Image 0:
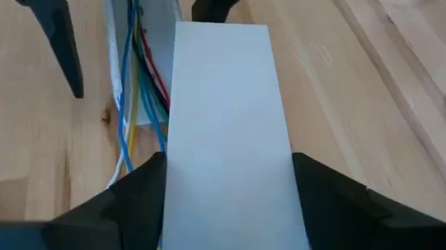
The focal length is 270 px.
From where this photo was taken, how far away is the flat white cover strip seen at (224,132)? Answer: 10 cm.
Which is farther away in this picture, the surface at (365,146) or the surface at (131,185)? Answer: The surface at (365,146).
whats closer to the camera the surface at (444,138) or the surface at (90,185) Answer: The surface at (90,185).
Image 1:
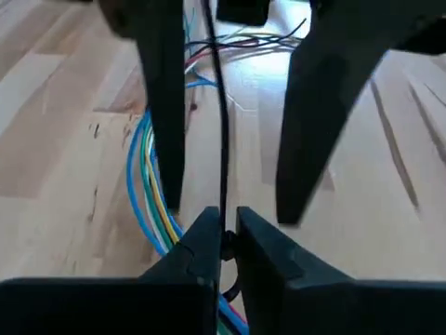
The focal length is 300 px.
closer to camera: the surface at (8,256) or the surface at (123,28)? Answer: The surface at (123,28).
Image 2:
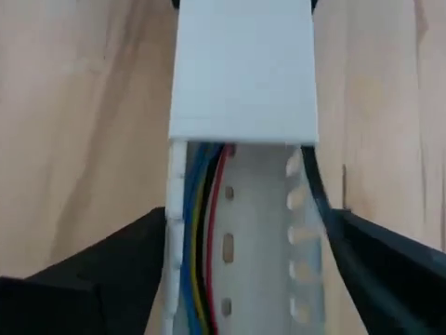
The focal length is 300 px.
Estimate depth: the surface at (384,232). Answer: 8 cm.
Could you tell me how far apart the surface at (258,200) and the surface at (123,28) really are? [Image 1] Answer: 12 cm.
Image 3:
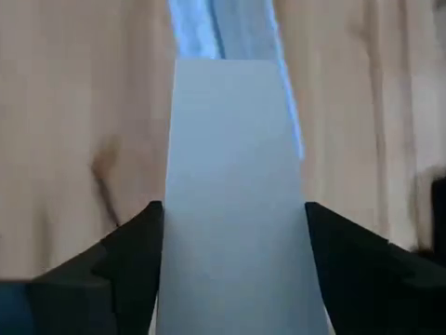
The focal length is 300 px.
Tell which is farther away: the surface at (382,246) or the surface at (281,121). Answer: The surface at (281,121).
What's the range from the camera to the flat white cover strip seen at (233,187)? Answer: 10 cm.
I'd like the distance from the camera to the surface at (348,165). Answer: 27 cm.
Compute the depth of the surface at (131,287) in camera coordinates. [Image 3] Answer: 7 cm.
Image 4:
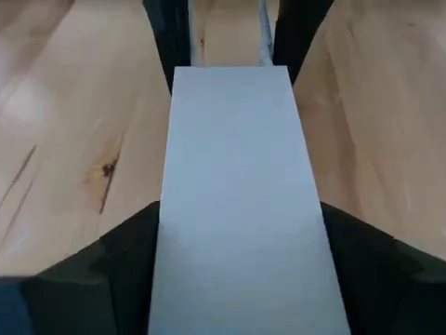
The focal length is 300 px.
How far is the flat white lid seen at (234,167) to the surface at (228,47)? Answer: 16 cm.
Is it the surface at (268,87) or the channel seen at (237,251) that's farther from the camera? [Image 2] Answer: The channel seen at (237,251).
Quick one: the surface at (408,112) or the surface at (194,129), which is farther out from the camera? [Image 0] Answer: The surface at (408,112).
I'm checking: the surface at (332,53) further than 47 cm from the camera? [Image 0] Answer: No.
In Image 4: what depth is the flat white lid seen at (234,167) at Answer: 10 cm.
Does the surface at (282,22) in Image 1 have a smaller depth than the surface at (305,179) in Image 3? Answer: No.
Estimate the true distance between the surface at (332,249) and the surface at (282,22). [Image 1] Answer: 27 cm.
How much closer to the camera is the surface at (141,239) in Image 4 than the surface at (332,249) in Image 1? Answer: 8 cm.
